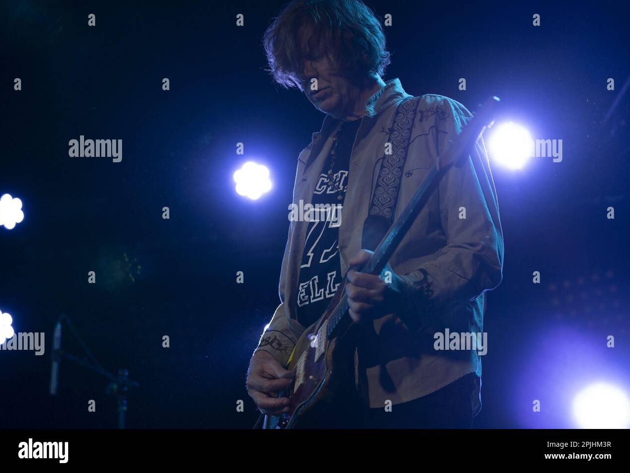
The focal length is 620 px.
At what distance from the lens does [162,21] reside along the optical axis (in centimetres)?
296

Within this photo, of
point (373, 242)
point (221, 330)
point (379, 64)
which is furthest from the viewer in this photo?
point (221, 330)

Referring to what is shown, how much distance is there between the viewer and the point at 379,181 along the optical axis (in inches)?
79.1

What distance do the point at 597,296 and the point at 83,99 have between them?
8.17 feet

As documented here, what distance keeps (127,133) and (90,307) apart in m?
0.85

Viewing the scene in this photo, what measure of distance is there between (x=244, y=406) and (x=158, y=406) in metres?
0.39

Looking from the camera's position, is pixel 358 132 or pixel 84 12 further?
pixel 84 12

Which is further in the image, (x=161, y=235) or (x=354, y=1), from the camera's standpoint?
(x=161, y=235)

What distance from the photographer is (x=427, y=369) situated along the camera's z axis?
1833mm

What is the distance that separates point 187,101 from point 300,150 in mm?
626

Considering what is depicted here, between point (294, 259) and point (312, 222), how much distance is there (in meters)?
0.15

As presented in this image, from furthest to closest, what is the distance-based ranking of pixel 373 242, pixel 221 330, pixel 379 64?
pixel 221 330 → pixel 379 64 → pixel 373 242

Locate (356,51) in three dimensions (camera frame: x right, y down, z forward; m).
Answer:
(0.15, -0.69, 2.32)

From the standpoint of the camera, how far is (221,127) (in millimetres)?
2949

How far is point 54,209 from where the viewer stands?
309 centimetres

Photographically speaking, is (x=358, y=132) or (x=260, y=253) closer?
(x=358, y=132)

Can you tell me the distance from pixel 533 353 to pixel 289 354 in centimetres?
101

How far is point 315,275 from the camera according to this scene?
84.7 inches

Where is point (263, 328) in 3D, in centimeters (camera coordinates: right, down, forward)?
(-23, 42, 281)

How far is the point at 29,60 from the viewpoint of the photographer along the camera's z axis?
3.09 metres

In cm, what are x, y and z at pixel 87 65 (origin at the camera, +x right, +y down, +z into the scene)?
(-111, -83, 302)

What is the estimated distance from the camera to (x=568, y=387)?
2.47 metres

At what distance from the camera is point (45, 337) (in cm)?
298
